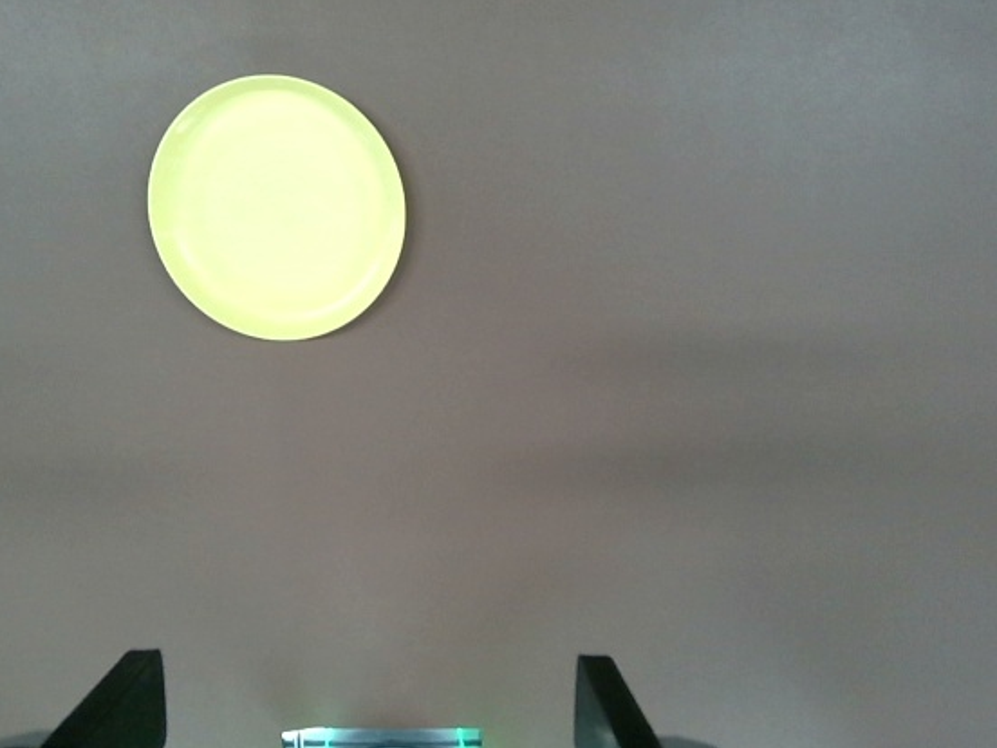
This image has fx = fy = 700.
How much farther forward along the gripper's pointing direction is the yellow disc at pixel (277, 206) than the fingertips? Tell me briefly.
Still 37.2 cm.

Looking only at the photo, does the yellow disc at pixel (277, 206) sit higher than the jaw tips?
Yes.

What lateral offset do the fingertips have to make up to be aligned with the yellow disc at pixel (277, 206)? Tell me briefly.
9.3 cm left, approximately.

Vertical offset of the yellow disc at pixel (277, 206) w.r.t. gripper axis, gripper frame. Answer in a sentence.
You need 17.3 cm up.

